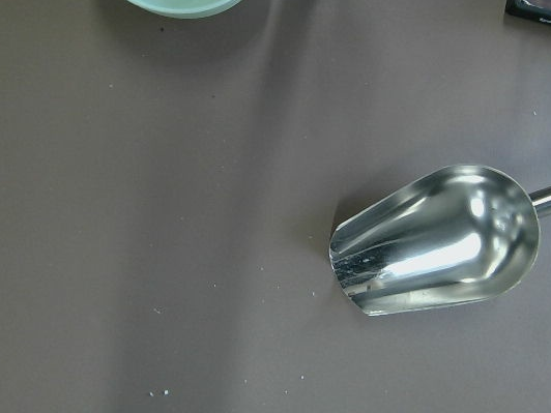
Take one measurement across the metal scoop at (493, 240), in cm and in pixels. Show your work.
Physical span ~ 9.5 cm
Edge pixels: (481, 166), (502, 293)
Apparent span = sqrt((502 - 481)**2 + (293 - 166)**2) = 129 px
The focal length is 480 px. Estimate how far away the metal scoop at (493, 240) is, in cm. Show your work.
Depth = focal length * physical span / apparent span = 480 * 9.5 / 129 = 35.3 cm
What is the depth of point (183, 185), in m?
0.366
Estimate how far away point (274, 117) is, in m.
0.372
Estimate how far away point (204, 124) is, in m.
0.369
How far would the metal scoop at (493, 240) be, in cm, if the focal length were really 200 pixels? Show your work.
Depth = focal length * physical span / apparent span = 200 * 9.5 / 129 = 14.7 cm
